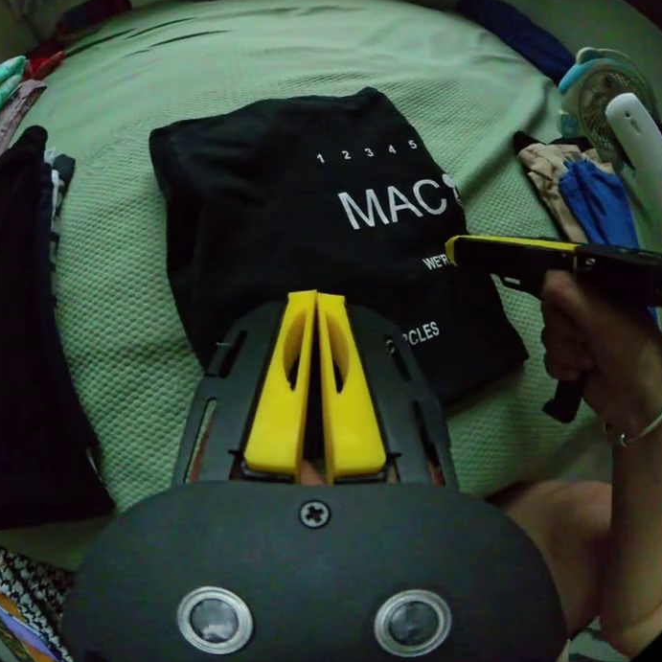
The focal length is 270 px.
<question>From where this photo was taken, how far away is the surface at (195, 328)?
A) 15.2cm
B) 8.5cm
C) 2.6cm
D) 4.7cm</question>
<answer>A)</answer>
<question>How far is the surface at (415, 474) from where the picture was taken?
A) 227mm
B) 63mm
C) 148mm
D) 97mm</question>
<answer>B)</answer>
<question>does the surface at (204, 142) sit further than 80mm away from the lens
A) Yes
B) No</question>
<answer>A)</answer>
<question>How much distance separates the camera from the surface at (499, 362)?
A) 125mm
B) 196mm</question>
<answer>B)</answer>
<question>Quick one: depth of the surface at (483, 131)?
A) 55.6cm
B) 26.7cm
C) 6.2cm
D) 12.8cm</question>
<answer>B)</answer>
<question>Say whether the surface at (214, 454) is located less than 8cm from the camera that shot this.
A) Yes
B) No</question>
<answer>A)</answer>
